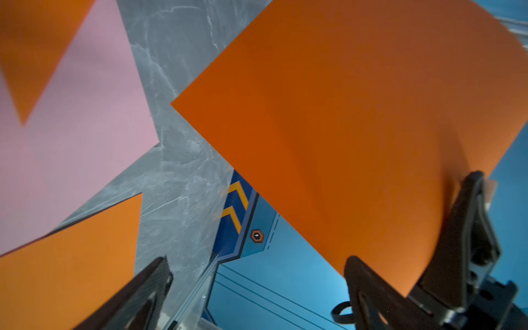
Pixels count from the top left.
### Hey, is the hand aimed at the orange sheet @ <373, 98> to within about 5 cm? Yes or no?
no

### Along the approach direction, how far is the orange sheet @ <373, 98> past the fingertips?
around 7.5 cm

### What movement along the gripper's own three axes takes its tips to the pink paper @ <88, 131>?
11.8 cm left, 4.8 cm up, 6.2 cm forward

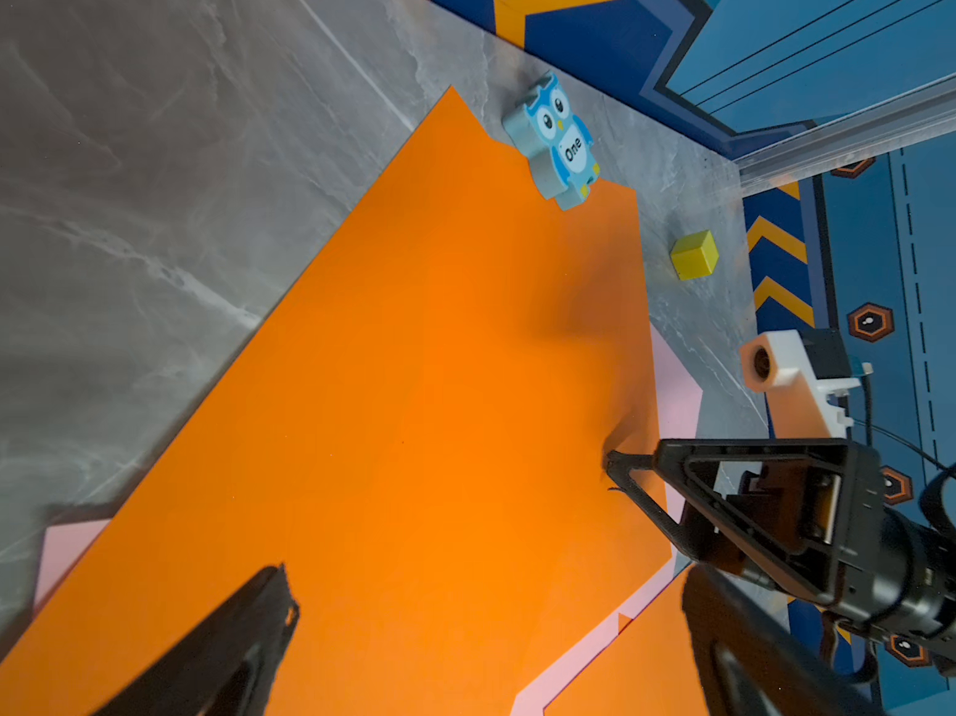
### Along the approach direction, how far is the orange sheet @ <385, 456> past the fingertips?
around 8.6 cm

### What movement along the gripper's own three axes takes its tips to the blue owl toy?
3.7 cm right, 8.5 cm up, 22.2 cm forward

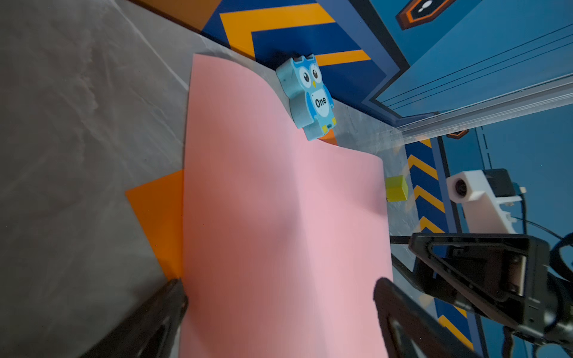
### Along the approach direction, how far is the pink sheet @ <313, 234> past the fingertips?
around 7.2 cm

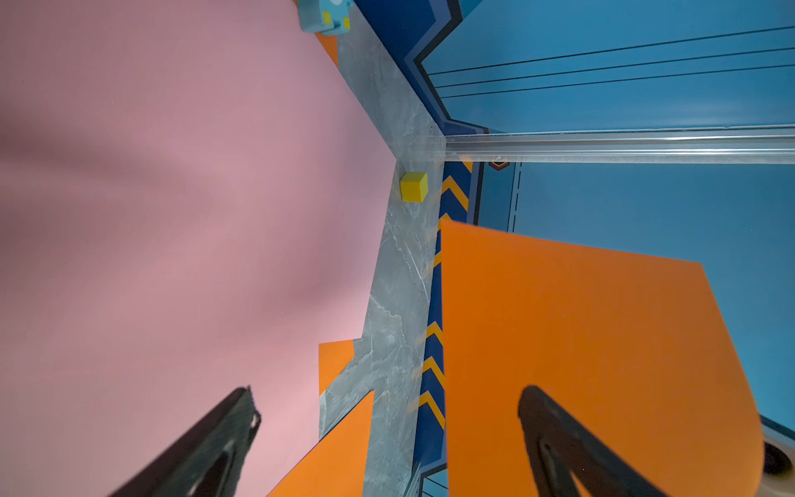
### Along the approach direction, how far is the blue owl toy past the fingertips?
around 17.2 cm

